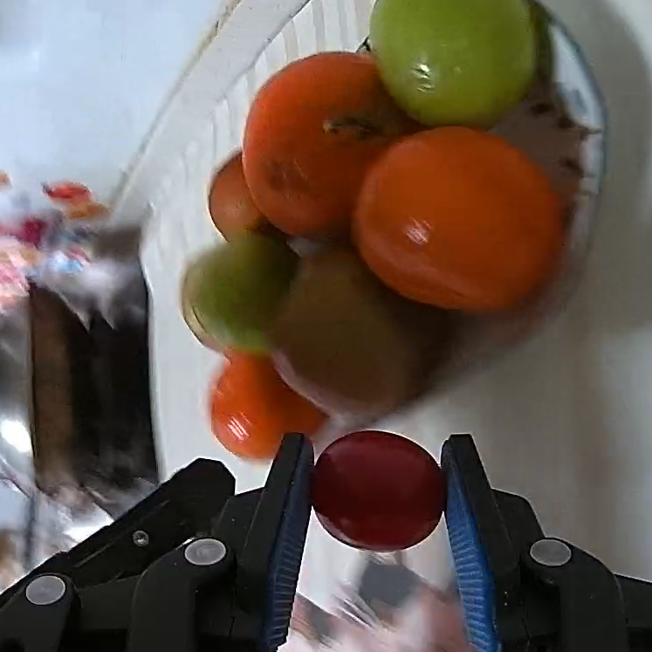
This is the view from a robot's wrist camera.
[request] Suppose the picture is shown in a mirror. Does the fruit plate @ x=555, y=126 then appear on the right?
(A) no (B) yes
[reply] A
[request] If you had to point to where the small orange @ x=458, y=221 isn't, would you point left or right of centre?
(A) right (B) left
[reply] B
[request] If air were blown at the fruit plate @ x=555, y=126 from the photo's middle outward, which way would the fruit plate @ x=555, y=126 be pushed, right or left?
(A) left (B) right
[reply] B
